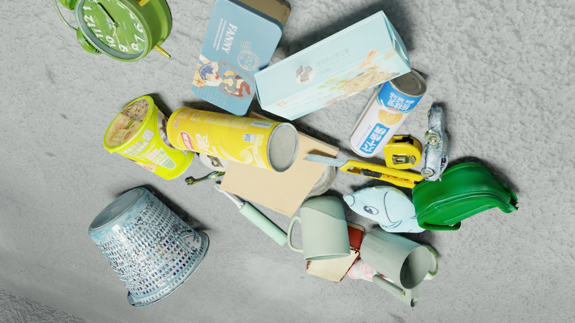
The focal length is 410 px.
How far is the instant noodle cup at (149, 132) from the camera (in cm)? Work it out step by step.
Endpoints: (122, 109), (175, 178)
Actual size: about 15.0 cm
Apparent size = sqrt((175 - 122)^2 + (178 - 109)^2) = 87 px
Depth = focal length * actual size / apparent size = 410 * 15.0 / 87 = 70.7 cm
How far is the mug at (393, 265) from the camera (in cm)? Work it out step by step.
Endpoints: (361, 244), (428, 273)
Actual size: about 13.8 cm
Apparent size = sqrt((428 - 361)^2 + (273 - 244)^2) = 73 px
Depth = focal length * actual size / apparent size = 410 * 13.8 / 73 = 77.5 cm
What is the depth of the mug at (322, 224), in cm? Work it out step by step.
Endpoints: (318, 196), (318, 260)
Actual size: about 11.7 cm
Apparent size = 260 - 196 = 64 px
Depth = focal length * actual size / apparent size = 410 * 11.7 / 64 = 75.0 cm
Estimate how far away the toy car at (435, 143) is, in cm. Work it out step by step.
Endpoints: (440, 106), (432, 181)
Actual size: about 10.5 cm
Apparent size = sqrt((440 - 432)^2 + (181 - 106)^2) = 75 px
Depth = focal length * actual size / apparent size = 410 * 10.5 / 75 = 57.4 cm
